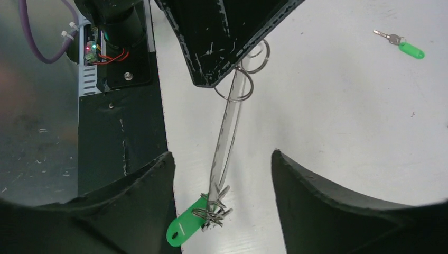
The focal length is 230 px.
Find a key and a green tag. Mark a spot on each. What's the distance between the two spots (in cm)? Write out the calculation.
Key: at (394, 38), depth ~ 43.5 cm
Green tag: at (408, 48), depth ~ 42.5 cm
Offset in the image plane ~ 3.0 cm
Depth offset = 43.5 - 42.5 = 1.0 cm
Straight-line distance = sqrt(offset in the image plane**2 + depth offset**2) = sqrt(3.0**2 + 1.0**2) = 3.2 cm
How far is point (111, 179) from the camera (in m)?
0.317
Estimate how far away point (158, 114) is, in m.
0.355
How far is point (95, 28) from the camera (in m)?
0.404
